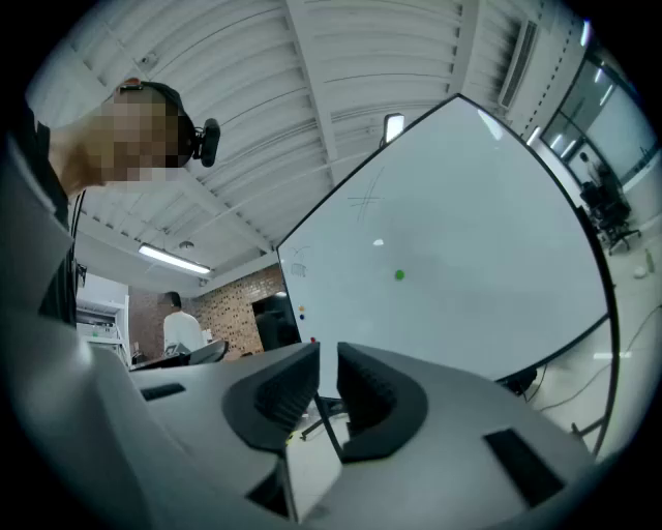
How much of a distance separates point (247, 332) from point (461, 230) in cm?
332.3

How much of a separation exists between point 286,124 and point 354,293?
5.520 ft

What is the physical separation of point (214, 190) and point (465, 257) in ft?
7.713

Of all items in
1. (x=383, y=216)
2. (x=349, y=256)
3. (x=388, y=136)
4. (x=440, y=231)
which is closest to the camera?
(x=440, y=231)

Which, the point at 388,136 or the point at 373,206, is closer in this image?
the point at 373,206

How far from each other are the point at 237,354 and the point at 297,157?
3.505 m

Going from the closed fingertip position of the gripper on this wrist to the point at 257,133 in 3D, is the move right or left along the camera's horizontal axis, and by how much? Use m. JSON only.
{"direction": "left", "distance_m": 0.714}

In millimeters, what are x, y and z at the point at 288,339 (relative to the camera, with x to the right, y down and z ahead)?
(-493, 867, 1664)

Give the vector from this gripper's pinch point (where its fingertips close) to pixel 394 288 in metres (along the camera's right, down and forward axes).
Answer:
(0.217, 0.029, 0.386)

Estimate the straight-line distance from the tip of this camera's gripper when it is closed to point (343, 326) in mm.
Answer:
547

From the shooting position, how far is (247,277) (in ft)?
9.606

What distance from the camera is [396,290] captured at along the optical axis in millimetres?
488

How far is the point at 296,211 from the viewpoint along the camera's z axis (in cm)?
248.4

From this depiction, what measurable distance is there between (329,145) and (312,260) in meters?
1.364

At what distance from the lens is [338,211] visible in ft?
2.157

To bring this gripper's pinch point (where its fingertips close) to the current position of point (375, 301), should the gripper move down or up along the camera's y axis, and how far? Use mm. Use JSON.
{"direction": "down", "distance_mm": 81}

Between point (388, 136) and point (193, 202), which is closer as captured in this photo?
point (388, 136)

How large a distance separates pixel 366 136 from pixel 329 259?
1813 millimetres

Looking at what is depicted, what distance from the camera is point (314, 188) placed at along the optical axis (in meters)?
2.156

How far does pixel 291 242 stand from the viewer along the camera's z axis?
869 mm

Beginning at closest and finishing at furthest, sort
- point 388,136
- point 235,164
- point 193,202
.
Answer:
point 388,136 → point 235,164 → point 193,202

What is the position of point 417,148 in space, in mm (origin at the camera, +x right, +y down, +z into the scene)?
(310, -413, 444)

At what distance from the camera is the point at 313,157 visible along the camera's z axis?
1.662m

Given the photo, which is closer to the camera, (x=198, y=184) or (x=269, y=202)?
(x=198, y=184)

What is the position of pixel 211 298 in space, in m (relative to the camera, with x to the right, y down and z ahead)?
(-2.704, 0.795, 3.001)

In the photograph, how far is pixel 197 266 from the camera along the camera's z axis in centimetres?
205.8

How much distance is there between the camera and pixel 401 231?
48.6cm
